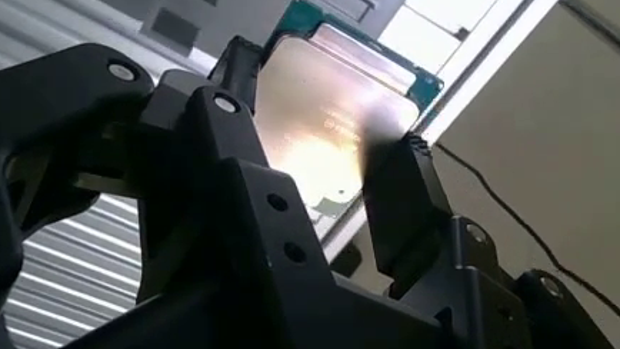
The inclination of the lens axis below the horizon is 52 deg.
